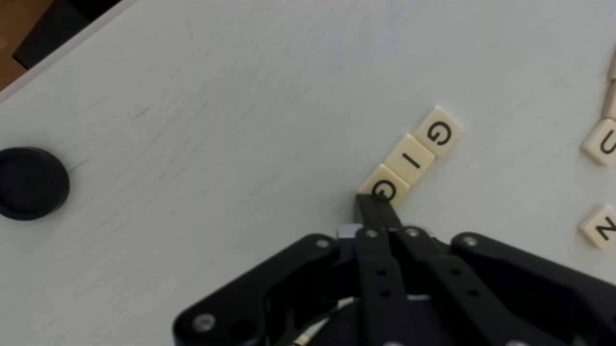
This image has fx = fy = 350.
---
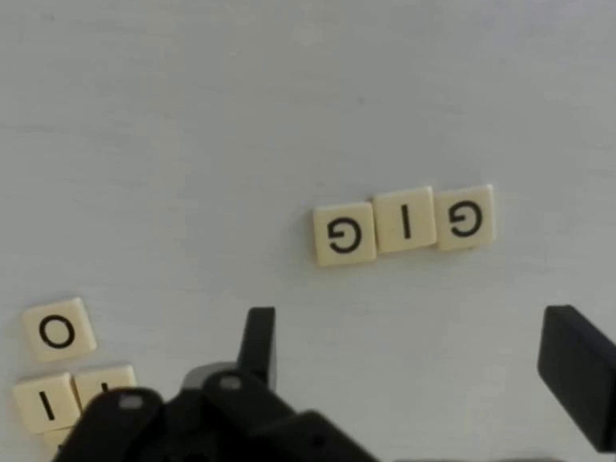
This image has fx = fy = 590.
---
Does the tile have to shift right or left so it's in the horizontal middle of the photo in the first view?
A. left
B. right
A. left
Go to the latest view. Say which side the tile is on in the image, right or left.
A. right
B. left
B. left
